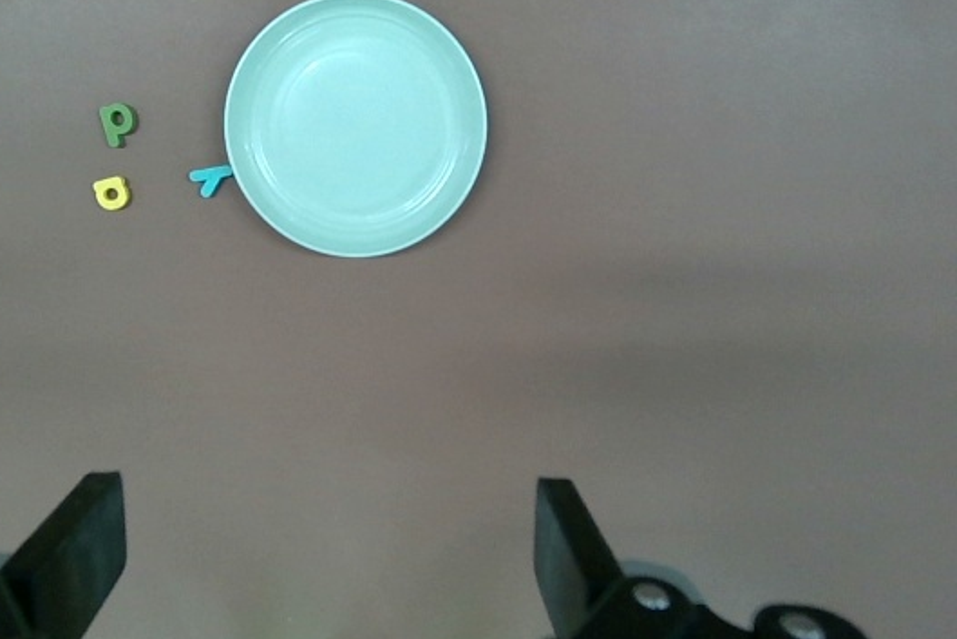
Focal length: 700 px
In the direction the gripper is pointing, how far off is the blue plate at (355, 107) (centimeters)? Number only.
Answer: 39.7
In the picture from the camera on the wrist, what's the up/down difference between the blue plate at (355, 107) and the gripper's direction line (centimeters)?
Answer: up 11.6
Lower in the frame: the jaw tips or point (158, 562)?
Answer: point (158, 562)
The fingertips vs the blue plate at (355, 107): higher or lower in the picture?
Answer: lower
